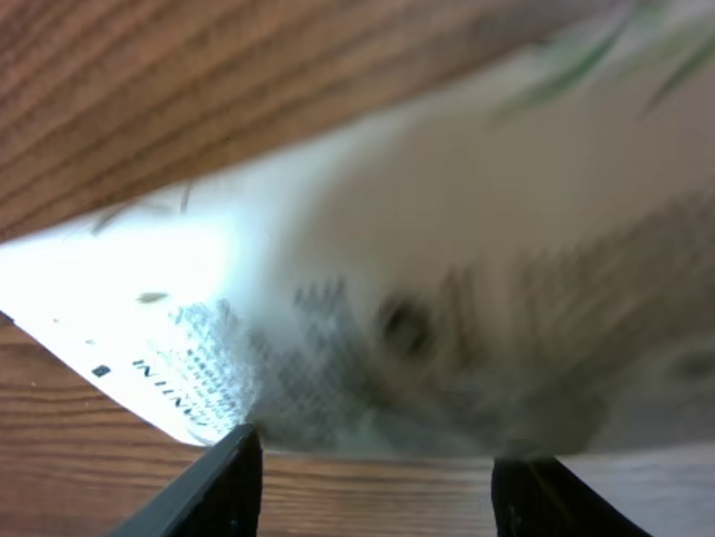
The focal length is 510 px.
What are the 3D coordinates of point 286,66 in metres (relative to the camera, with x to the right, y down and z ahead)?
(-0.015, -0.043, 0.107)

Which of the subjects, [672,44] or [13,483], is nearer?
[672,44]

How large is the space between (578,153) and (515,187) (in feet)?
0.041

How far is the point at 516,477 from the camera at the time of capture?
7.8 cm

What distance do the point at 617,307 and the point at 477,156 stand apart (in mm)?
40

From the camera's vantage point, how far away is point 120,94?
12.5 centimetres

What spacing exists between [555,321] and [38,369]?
16.2cm

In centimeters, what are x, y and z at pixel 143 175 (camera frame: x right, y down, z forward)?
(-5.4, -2.4, 13.0)

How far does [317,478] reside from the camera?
0.442ft

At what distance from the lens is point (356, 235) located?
10.9 centimetres

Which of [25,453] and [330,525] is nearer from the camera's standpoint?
[330,525]

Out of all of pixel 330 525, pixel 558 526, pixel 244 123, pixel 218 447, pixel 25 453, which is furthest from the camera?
pixel 25 453

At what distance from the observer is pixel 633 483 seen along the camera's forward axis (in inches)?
4.02

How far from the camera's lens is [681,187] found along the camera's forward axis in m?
0.086

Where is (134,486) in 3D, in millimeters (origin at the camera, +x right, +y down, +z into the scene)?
(-73, 71, 166)

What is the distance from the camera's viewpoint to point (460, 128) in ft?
0.314

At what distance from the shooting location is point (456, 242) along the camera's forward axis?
102 millimetres

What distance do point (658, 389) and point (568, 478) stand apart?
0.042m

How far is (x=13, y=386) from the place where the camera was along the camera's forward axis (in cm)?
17.7

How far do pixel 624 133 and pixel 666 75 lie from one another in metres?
0.011

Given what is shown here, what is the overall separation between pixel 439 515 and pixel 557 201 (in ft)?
0.265

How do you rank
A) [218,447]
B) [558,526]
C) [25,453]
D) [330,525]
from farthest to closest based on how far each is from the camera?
[25,453] > [330,525] > [218,447] > [558,526]

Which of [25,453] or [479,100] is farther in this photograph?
[25,453]
